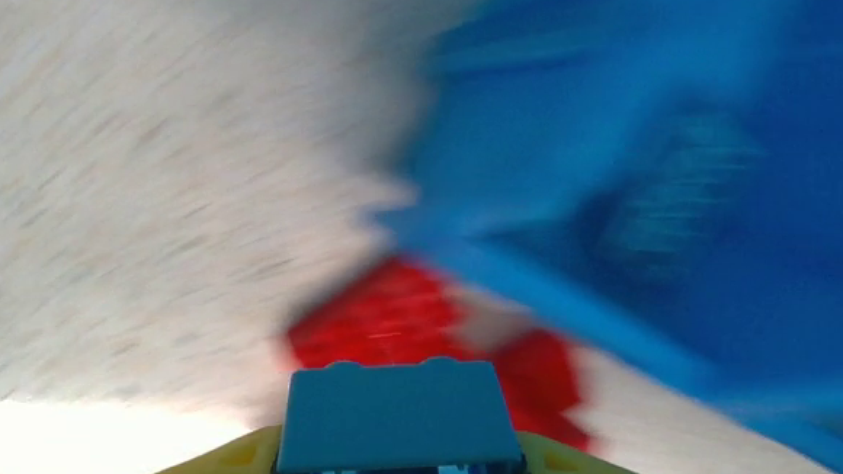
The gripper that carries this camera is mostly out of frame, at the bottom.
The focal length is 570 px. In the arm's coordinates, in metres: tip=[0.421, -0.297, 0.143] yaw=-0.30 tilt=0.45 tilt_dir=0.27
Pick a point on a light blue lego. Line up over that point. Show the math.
Light blue lego: pixel (400, 460)
Where the gripper would land: (400, 464)
Gap right in the image: about -0.008 m
Gap up in the image: about 0.014 m
Image right, in the arm's axes = (cos(yaw), sin(yaw)) = (cos(-0.30), sin(-0.30)) = (0.955, -0.296)
Image up, in the arm's axes = (-sin(yaw), cos(yaw)) = (0.296, 0.955)
Move = gap right * image right + gap up * image up = -0.008 * (0.955, -0.296) + 0.014 * (0.296, 0.955) = (-0.003, 0.016) m
Target = tip + move = (0.421, -0.297) + (-0.003, 0.016) = (0.418, -0.281) m
Length of the move = sqrt((-0.003)^2 + 0.016^2) = 0.016 m
Lined up before the move (within 0.02 m)? 0.016 < 0.02, so yes
